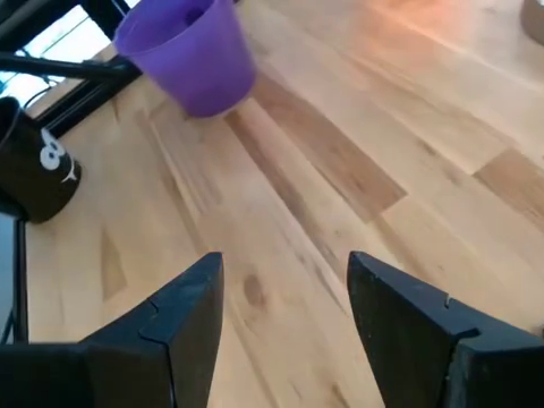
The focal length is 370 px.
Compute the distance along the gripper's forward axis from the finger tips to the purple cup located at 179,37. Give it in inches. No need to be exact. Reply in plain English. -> To be level with the purple cup located at 179,37, the gripper must still advance 12 inches.
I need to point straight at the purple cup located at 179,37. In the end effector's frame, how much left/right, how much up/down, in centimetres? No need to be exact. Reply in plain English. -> To center the purple cup located at 179,37 on the tool axis, the gripper moves 9 centimetres to the left and 8 centimetres up.
